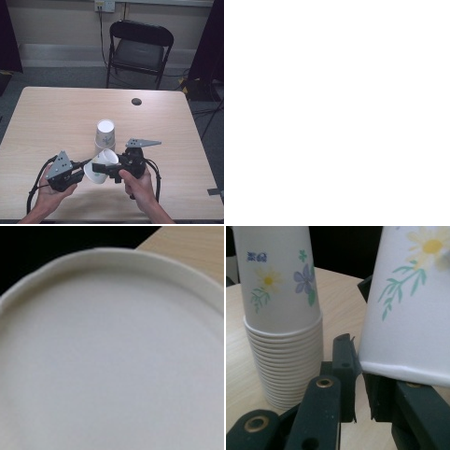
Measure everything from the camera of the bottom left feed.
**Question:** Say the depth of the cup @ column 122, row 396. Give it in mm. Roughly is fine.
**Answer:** About 69 millimetres.

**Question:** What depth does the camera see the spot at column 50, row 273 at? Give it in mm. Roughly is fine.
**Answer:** It's roughly 80 millimetres from the lens.

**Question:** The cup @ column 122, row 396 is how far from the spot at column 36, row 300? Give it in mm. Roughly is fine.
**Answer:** Approximately 30 millimetres.

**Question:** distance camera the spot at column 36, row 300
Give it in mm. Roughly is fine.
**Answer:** About 78 millimetres.

